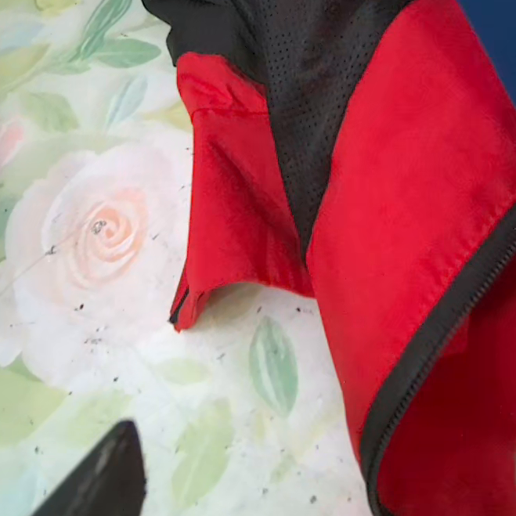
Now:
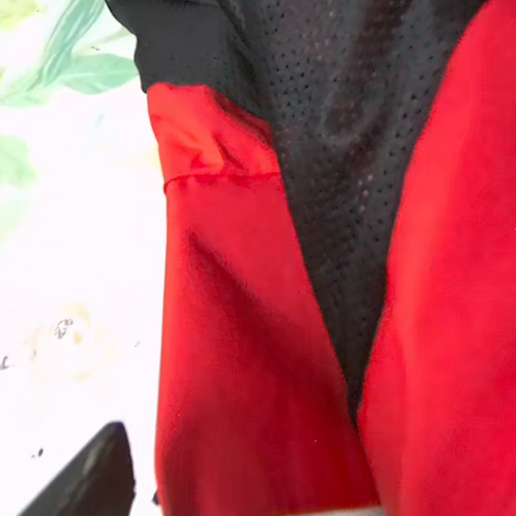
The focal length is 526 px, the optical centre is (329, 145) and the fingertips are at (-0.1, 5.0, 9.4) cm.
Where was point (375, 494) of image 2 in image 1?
[312, 291]
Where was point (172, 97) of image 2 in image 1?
[197, 61]
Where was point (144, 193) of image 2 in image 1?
[166, 138]
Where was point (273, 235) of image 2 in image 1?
[262, 146]
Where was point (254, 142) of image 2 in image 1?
[252, 92]
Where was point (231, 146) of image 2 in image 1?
[237, 93]
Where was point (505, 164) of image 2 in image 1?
[404, 105]
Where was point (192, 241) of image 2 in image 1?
[210, 143]
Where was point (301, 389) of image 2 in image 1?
[274, 232]
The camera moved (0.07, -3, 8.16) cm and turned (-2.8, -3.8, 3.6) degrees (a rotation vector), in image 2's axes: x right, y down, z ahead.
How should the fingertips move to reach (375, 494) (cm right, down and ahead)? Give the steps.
Match in image 1: (312, 291)
Lens distortion: small
Corrected for the turn = (312, 291) rotated by (2.8, 3.8, -3.6) degrees = (355, 263)
Disparity in y = 263 − 494 = -231 px
Pixels from centre = 263 − 145 = 118 px
Depth = (focal length × move down − pixels from centre × move ahead) / disparity = (526 × (-3) − 118 × 8.16) / (-231) = (-1578 − 962.88) / (-231) = -2540.88 / (-231) = 11.0 cm
Right of the camera ≈ 1.0 cm
Down from the camera ≈ 6.8 cm
From the fingertips = (right, down, depth) − fingertips = (1.0, 6.8, 11.0) − (-0.1, 5.0, 9.4) = (1.1, 1.8, 1.6) cm
Between the fingers? no
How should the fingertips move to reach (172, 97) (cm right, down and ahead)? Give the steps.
Match in image 1: (197, 61)
Lens distortion: small
Corrected for the turn = (197, 61) rotated by (2.8, 3.8, -3.6) degrees = (227, 43)
Disparity in x = 227 − 172 = 55 px
Pixels from centre = 227 − 329 = -102 px
Depth = (focal length × move right − pixels from centre × move ahead) / disparity = (526 × 0.07 − (-102) × 8.16) / 55 = (36.82 − (-832.32)) / 55 = 869.14 / 55 = 15.8 cm
Right of the camera = (x − centre x) × depth / focal length = (172 − 329) × 15.8 / 526 = -4.7 cm
Down from the camera = (y − centre y) × depth / focal length = (97 − 145) × 15.8 / 526 = -1.4 cm
From the fingertips = (right, down, depth) − fingertips = (-4.7, -1.4, 15.8) − (-0.1, 5.0, 9.4) = (-4.6, -6.4, 6.4) cm
Between the fingers? no
